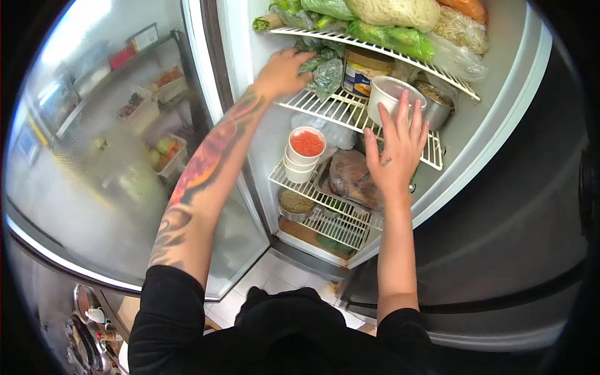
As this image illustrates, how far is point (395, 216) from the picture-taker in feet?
1.091

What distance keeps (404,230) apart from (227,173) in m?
0.337

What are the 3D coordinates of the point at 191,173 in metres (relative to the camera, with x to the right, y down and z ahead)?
(-0.161, -0.027, 0.250)

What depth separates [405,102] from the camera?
27.1 cm

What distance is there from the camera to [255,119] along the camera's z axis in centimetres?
30.6

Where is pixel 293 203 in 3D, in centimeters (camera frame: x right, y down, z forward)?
(-3.4, 4.9, 84.8)

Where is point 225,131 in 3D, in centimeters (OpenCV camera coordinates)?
(-12.2, -9.7, 28.1)

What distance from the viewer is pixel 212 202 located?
10.63 inches

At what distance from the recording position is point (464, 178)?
0.263m

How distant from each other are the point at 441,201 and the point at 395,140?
0.182 m

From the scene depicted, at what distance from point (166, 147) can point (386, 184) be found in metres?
1.517

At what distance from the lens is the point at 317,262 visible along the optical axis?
124.5cm

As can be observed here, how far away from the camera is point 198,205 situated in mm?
250

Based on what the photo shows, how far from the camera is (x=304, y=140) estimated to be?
0.554 m

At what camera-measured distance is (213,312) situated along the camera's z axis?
1.197 m
